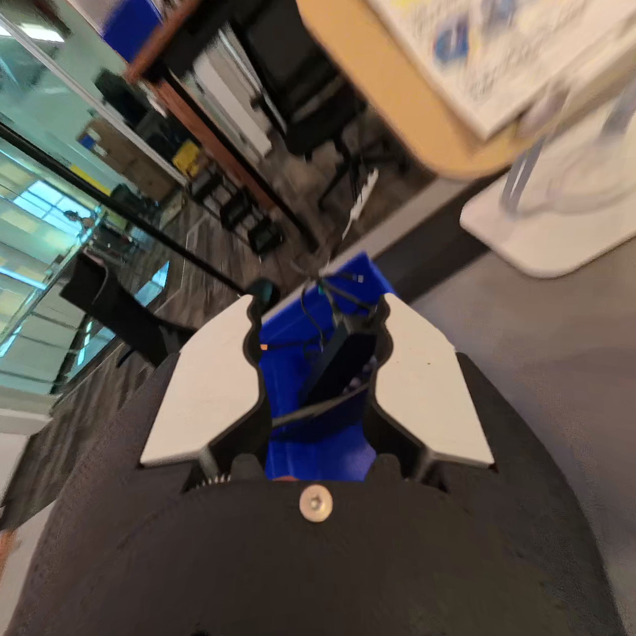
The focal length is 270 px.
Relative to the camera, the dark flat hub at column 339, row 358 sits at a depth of 26.0 centimeters.
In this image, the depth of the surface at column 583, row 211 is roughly 29.3 centimeters.
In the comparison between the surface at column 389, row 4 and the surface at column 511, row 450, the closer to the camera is the surface at column 511, row 450.
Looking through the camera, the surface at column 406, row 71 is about 20.3 centimeters away.
